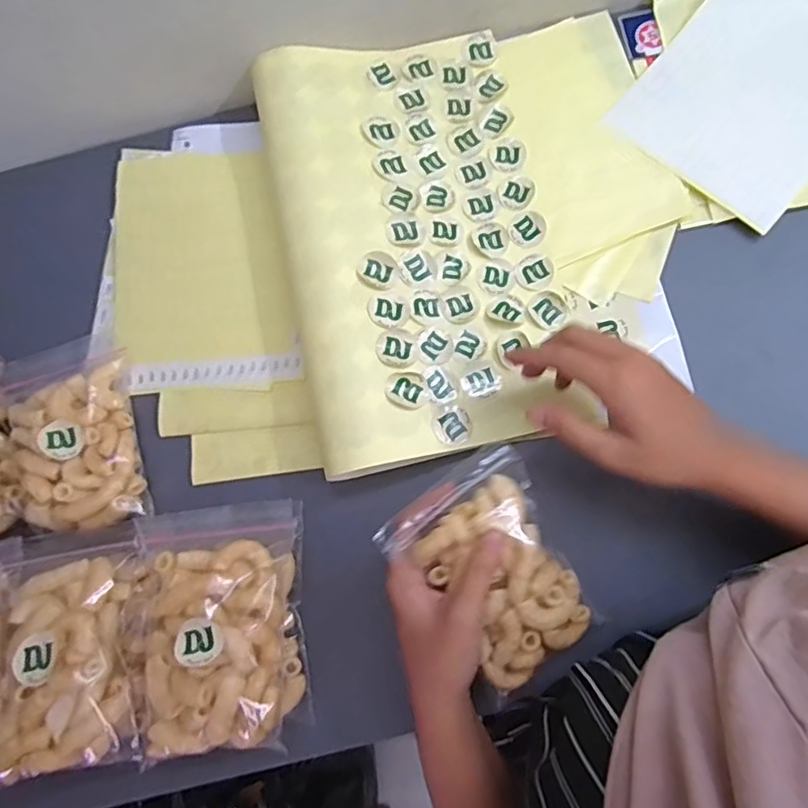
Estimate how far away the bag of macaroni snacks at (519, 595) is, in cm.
34.8
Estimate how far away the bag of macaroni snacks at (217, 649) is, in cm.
35.9
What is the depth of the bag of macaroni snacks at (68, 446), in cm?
40.4
